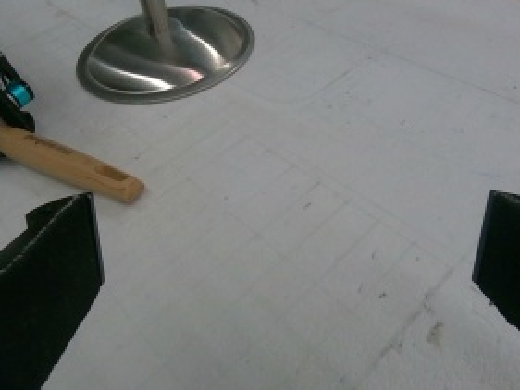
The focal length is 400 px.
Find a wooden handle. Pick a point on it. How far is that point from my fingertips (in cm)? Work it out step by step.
Where the fingertips would meet: pixel (275, 215), depth ≈ 11.2 cm
Wooden handle: pixel (30, 150), depth ≈ 24.2 cm
Forward = object depth − fingertip depth = 24.2 − 11.2 = 13.0 cm
Right of the fingertips ≈ -13.8 cm
Down from the fingertips ≈ -3.1 cm
Straight-line distance = √(forward² + right² + down²) = √(13.0² + (-13.8)² + (-3.1)²) = 19.2 cm
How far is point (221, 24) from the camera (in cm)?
34.3
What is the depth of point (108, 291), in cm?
19.2
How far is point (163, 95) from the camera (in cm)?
28.7
